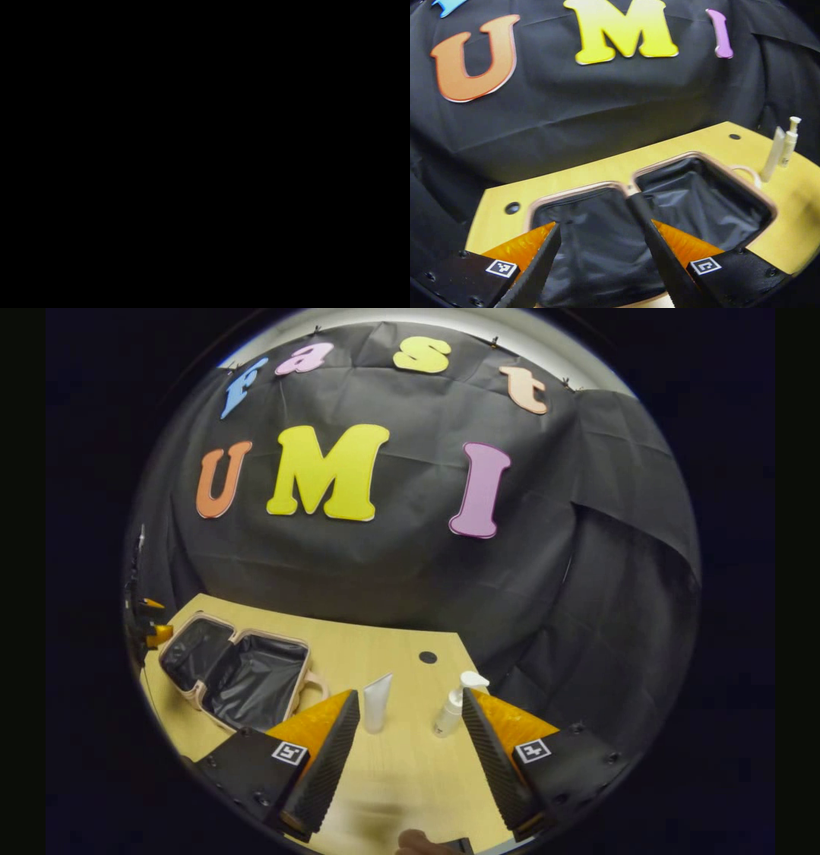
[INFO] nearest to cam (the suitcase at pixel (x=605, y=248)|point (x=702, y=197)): The suitcase at pixel (x=605, y=248).
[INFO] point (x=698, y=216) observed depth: 29.3 centimeters.
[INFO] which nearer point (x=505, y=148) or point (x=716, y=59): Point (x=505, y=148).
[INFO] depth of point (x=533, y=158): 48.9 centimeters.
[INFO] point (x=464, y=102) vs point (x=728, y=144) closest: Point (x=464, y=102).
